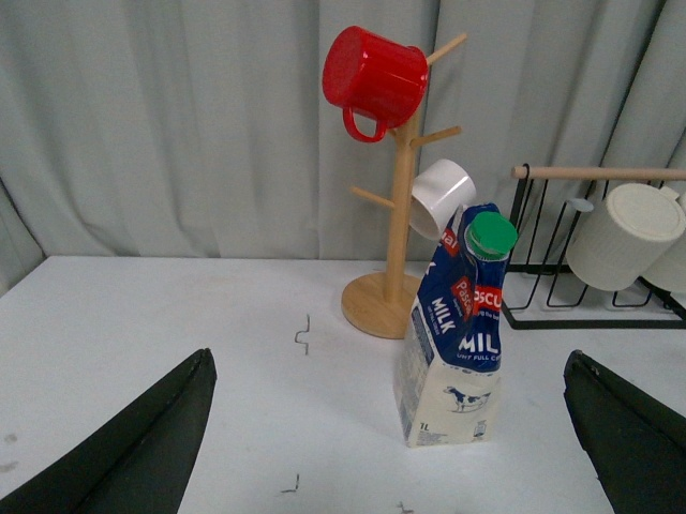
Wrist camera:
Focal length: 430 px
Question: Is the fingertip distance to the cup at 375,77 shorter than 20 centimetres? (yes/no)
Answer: no

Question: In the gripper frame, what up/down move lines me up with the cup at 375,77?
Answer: up 2.7 centimetres

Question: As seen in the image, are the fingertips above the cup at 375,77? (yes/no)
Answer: no

